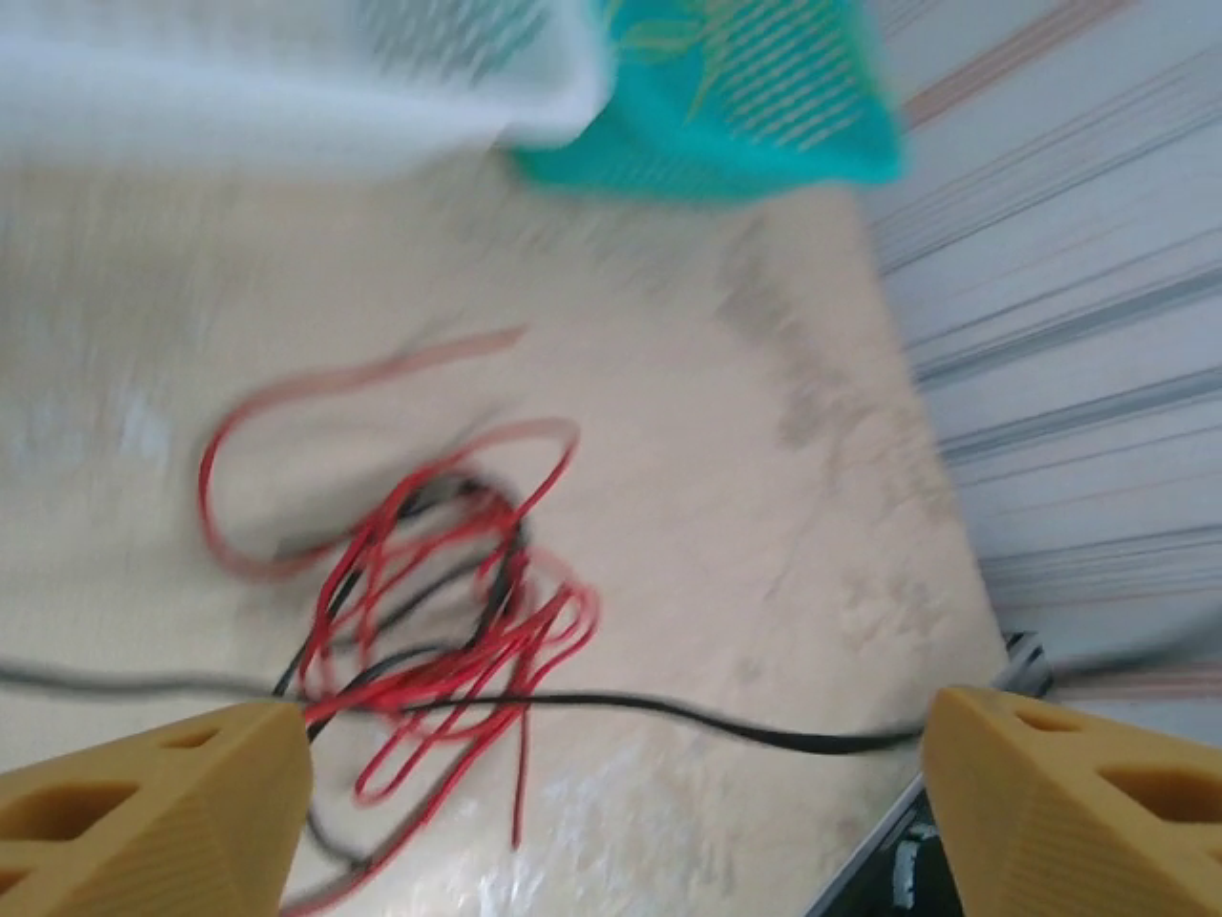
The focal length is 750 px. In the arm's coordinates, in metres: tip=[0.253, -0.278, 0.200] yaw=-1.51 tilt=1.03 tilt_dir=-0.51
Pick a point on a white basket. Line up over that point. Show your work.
White basket: pixel (325, 86)
Going straight down, the gripper lands at: (192, 722)
Offset right in the image: about -0.022 m, ignoring height (the point only appears right of the landing spot because of the viewpoint)
Offset up in the image: about 0.158 m
Image right, in the arm's axes = (cos(yaw), sin(yaw)) = (cos(-1.51), sin(-1.51)) = (0.061, -0.998)
Image up, in the arm's axes = (-sin(yaw), cos(yaw)) = (0.998, 0.061)
Move = offset right * image right + offset up * image up = -0.022 * (0.061, -0.998) + 0.158 * (0.998, 0.061) = (0.156, 0.032) m
New position = tip + move = (0.253, -0.278) + (0.156, 0.032) = (0.409, -0.246) m
Length of the move = sqrt(0.156^2 + 0.032^2) = 0.159 m
Lined up already (within 0.02 m)? 0.159 >= 0.02, so no
